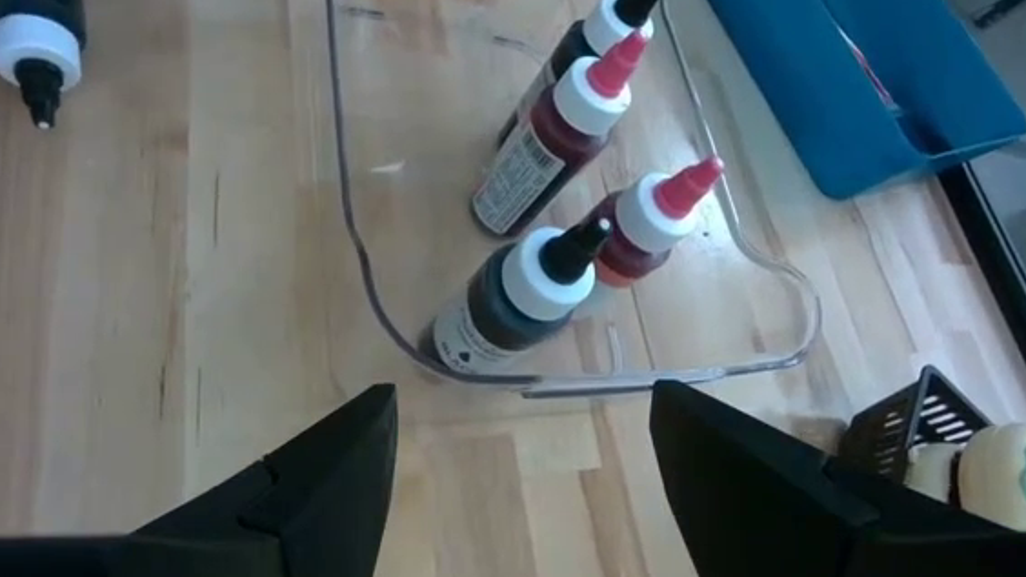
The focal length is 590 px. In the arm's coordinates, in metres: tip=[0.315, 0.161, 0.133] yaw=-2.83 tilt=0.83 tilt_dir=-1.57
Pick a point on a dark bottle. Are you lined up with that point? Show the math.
Dark bottle: pixel (31, 19)
Spot straight below the gripper: (395, 499)
Gap right in the picture ≈ -0.160 m
Gap up in the picture ≈ 0.167 m
Picture right, in the arm's axes = (cos(yaw), sin(yaw)) = (cos(-2.83), sin(-2.83)) = (-0.952, -0.307)
Picture up, in the arm's axes = (-sin(yaw), cos(yaw)) = (0.307, -0.952)
Move = gap right × picture right + gap up × picture up = -0.160 × (-0.952, -0.307) + 0.167 × (0.307, -0.952) = (0.204, -0.110) m
Goal = tip + move = (0.315, 0.161) + (0.204, -0.110) = (0.519, 0.051) m
Length of the move = √(0.204² + (-0.110)²) = 0.232 m
Lined up (within 0.02 m)? 0.232 ≥ 0.02, so no
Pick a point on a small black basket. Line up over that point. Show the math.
Small black basket: pixel (925, 415)
Spot straight below the gripper: (395, 499)
Gap right in the picture ≈ 0.277 m
Gap up in the picture ≈ 0.048 m
Picture right, in the arm's axes = (cos(yaw), sin(yaw)) = (cos(-2.83), sin(-2.83)) = (-0.952, -0.307)
Picture up, in the arm's axes = (-sin(yaw), cos(yaw)) = (0.307, -0.952)
Move = gap right × picture right + gap up × picture up = 0.277 × (-0.952, -0.307) + 0.048 × (0.307, -0.952) = (-0.249, -0.131) m
Goal = tip + move = (0.315, 0.161) + (-0.249, -0.131) = (0.066, 0.030) m
Length of the move = √((-0.249)² + (-0.131)²) = 0.281 m
Lined up before moving (within 0.02 m)? 0.281 ≥ 0.02, so no
